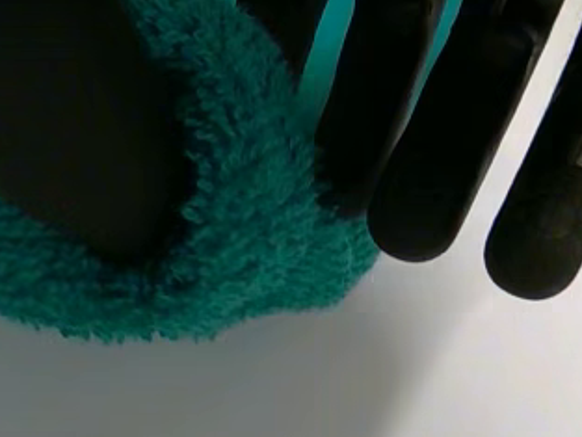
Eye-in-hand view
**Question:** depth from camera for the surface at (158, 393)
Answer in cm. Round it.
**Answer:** Its depth is about 15 cm.

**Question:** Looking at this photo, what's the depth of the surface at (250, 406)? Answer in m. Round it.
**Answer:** I'd estimate 0.16 m.

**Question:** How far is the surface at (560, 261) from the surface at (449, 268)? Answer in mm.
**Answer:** roughly 111 mm

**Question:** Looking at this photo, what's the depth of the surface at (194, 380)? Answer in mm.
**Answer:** Around 152 mm.

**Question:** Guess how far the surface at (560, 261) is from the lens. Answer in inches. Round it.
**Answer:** It's about 4 in away.

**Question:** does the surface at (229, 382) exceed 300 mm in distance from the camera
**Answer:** no

